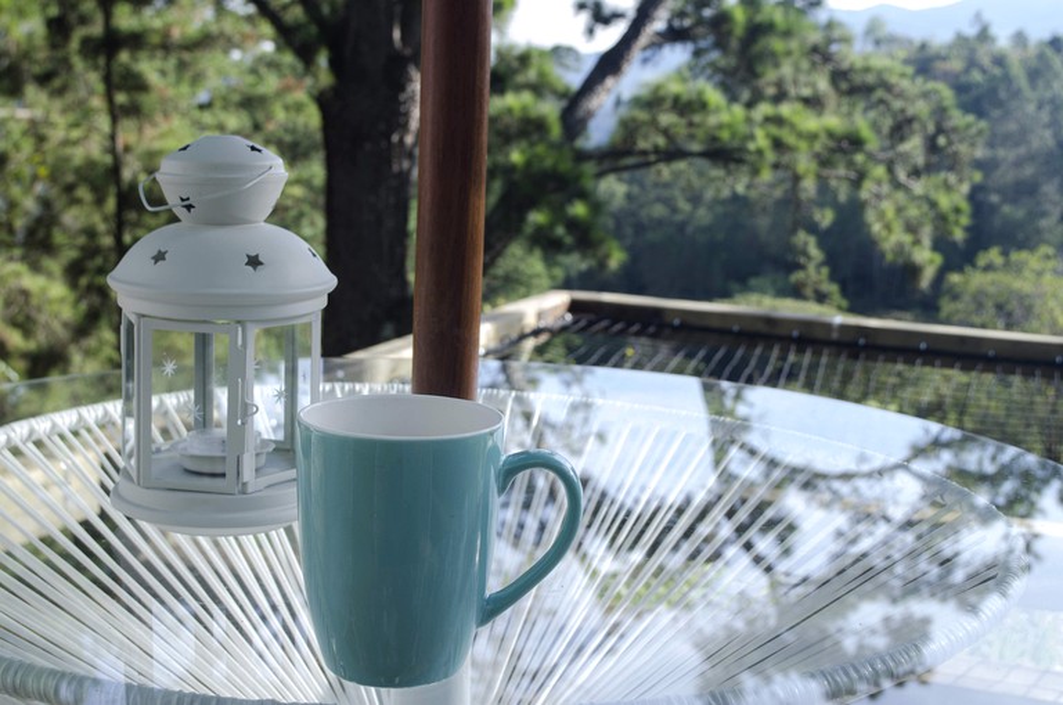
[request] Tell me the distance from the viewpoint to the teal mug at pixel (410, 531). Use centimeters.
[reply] 76 cm
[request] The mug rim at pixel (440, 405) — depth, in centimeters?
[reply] 84 cm
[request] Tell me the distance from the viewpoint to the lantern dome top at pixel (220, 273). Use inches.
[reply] 33 in
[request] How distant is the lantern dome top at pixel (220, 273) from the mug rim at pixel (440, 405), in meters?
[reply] 0.12 m
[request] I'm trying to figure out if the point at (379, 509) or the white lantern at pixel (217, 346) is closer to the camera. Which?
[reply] the point at (379, 509)
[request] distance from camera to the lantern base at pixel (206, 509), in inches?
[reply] 34 in
